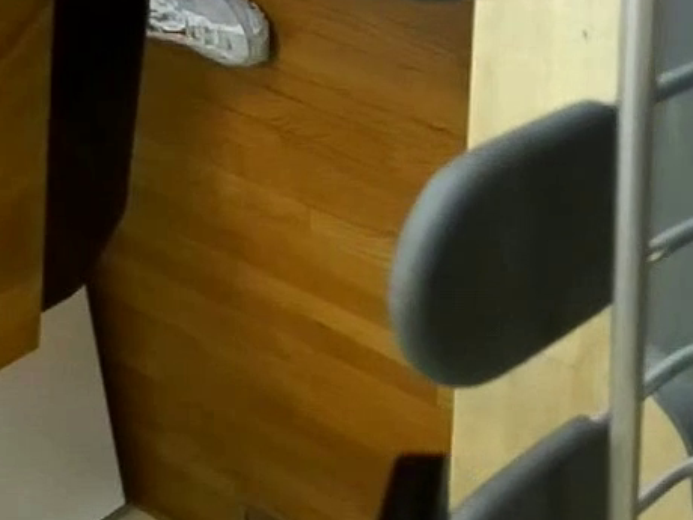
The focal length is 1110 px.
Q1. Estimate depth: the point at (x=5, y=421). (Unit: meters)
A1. 2.276 meters

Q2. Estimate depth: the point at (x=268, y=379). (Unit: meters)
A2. 2.097 meters

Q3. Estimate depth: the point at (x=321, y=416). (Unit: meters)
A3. 2.043 meters

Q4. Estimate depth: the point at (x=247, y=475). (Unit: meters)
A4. 2.306 meters

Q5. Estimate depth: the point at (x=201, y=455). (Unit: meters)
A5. 2.385 meters

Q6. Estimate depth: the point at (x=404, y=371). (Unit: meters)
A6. 1.835 meters

